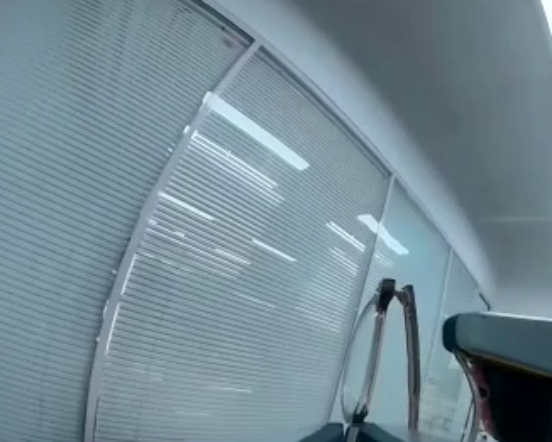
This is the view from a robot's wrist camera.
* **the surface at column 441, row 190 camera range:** 1.977 m.
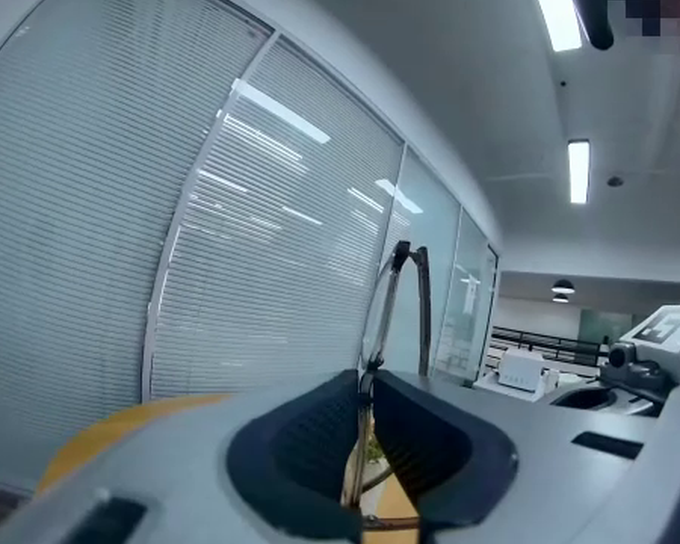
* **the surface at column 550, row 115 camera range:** 1.503 m.
